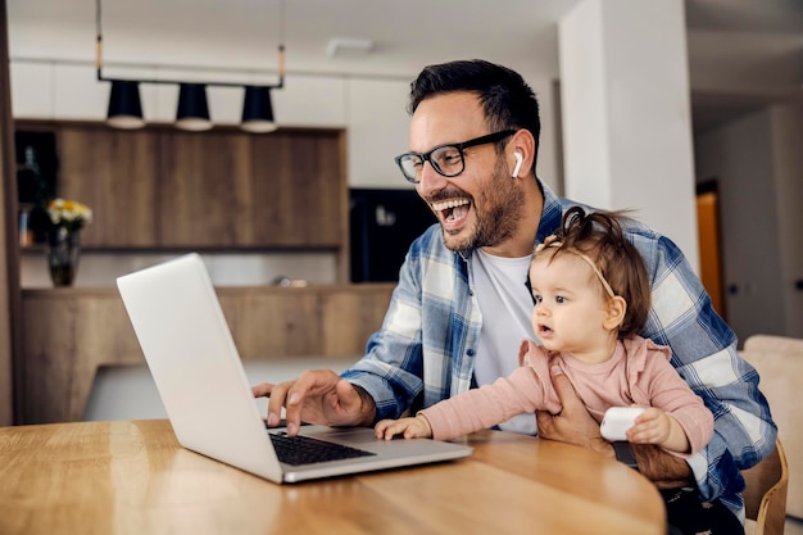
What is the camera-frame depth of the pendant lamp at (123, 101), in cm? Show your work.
Edges: (126, 81), (126, 129)
True size across the line of sight ≈ 25.8 cm
Size in pixels = 129 − 81 = 48 px
Focal length ≈ 800 px
Distance = focal length × true size ÷ size in pixels = 800 × 25.8 ÷ 48 = 430.0 cm
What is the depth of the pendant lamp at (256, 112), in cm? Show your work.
Edges: (258, 86), (258, 133)
True size across the line of sight ≈ 26.1 cm
Size in pixels = 133 − 86 = 47 px
Distance = focal length × true size ÷ size in pixels = 800 × 26.1 ÷ 47 = 444.3 cm
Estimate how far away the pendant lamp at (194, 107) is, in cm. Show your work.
Edges: (193, 83), (193, 131)
True size across the line of sight ≈ 25.8 cm
Size in pixels = 131 − 83 = 48 px
Distance = focal length × true size ÷ size in pixels = 800 × 25.8 ÷ 48 = 430.0 cm
